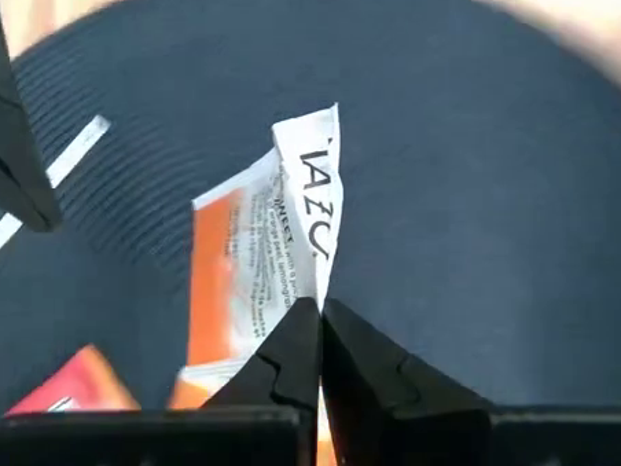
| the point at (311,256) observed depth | 11.0 centimeters. |
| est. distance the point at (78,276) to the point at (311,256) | 11.6 centimeters. |
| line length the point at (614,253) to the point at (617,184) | 2.7 centimeters. |
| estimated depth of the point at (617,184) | 17.5 centimeters. |
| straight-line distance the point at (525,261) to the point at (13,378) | 20.0 centimeters. |
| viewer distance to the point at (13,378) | 16.5 centimeters. |
